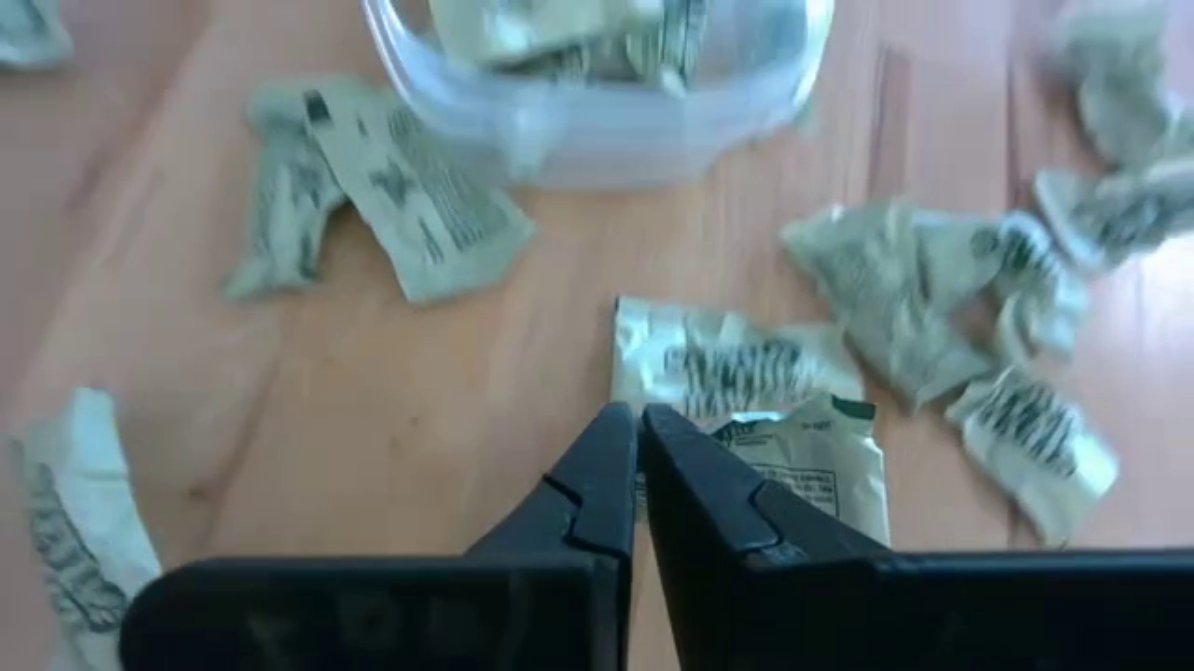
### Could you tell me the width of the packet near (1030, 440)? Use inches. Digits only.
1.7

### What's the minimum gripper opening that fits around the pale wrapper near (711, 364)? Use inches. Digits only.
0.9

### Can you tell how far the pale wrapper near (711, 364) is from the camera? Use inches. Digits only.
5.7

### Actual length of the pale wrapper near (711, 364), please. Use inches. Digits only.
2.4

